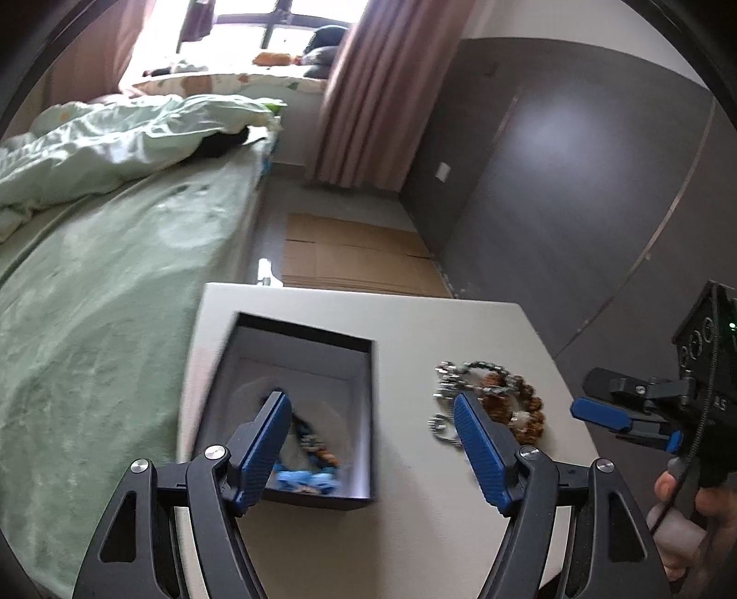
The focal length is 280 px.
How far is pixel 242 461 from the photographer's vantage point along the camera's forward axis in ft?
0.229

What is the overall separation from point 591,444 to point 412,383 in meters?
0.263

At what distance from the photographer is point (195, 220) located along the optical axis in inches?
13.42

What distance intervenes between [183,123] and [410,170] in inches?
54.44

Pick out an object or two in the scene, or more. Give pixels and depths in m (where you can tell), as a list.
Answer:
- blue beaded bracelet (309, 461)
- black box (364, 415): 0.173 m

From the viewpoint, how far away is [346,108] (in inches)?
45.27

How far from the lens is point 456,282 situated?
44.73 inches

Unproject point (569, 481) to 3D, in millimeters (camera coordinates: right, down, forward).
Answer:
(60, 49, 60)

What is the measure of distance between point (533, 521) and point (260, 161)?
898 millimetres

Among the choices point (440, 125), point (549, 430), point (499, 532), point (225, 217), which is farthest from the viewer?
point (440, 125)

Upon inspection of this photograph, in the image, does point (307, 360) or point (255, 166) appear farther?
point (255, 166)

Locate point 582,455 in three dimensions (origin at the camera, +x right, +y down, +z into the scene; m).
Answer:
(0.256, 0.164, 0.244)

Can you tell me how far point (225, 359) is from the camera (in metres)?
0.170

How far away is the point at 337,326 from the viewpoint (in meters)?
0.282

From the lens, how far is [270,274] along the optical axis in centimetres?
94.4

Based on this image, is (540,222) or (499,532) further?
(540,222)

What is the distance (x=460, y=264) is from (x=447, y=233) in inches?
7.46

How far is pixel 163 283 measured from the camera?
24.5 cm
